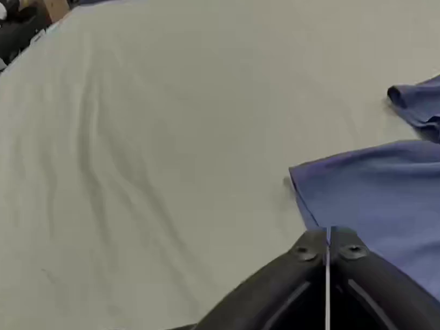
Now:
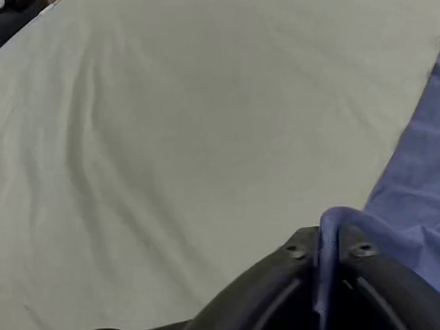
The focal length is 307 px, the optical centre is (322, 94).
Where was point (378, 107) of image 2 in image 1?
[327, 119]
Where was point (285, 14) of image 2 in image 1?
[261, 38]
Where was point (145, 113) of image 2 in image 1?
[142, 124]
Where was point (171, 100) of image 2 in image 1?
[164, 114]
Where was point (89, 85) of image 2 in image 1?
[95, 100]
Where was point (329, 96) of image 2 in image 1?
[288, 111]
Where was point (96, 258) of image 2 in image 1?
[103, 235]
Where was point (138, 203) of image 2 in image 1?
[136, 193]
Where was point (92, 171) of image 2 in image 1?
[100, 170]
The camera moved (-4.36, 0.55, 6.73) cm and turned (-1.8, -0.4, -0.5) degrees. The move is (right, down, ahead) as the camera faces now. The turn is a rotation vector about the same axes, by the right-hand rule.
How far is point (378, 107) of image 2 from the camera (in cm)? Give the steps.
Same point in image 1: (327, 119)
Lens distortion: small
Without the rotation = (327, 119) rotated by (1.8, 0.4, 0.5) degrees = (329, 109)
Shift in x = 329 − 378 = -49 px
Pixels from centre = 329 − 322 = 7 px
Depth = (focal length × move right − pixels from centre × move ahead) ÷ shift = (307 × (-4.36) − 7 × 6.73) ÷ (-49) = (-1338.52 − 47.11) ÷ (-49) = -1385.63 ÷ (-49) = 28.3 cm
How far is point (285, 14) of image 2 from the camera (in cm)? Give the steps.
Same point in image 1: (261, 38)
Lens distortion: small
Without the rotation = (261, 38) rotated by (1.8, 0.4, 0.5) degrees = (263, 28)
Shift in x = 263 − 285 = -22 px
Pixels from centre = 263 − 322 = -59 px
Depth = (focal length × move right − pixels from centre × move ahead) ÷ shift = (307 × (-4.36) − (-59) × 6.73) ÷ (-22) = (-1338.52 − (-397.07)) ÷ (-22) = -941.45 ÷ (-22) = 42.8 cm
